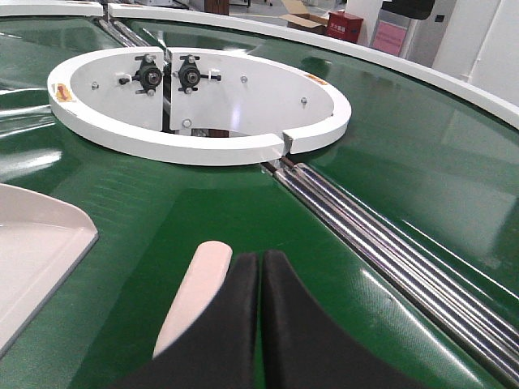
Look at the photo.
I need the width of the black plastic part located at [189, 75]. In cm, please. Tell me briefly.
Just about 5.8 cm.
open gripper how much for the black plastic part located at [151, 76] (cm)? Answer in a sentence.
I'd say 5.5 cm.
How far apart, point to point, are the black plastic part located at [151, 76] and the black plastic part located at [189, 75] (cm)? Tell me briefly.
Roughly 11.1 cm.
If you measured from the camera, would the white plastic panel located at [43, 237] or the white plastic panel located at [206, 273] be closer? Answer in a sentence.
The nearer one is the white plastic panel located at [206, 273].
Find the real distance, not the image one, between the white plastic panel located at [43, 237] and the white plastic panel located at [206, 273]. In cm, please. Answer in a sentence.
They're about 21.2 cm apart.
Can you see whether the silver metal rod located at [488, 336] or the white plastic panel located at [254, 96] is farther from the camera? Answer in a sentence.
My answer is the white plastic panel.
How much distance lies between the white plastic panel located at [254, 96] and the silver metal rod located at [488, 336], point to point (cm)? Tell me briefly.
About 85.8 cm.
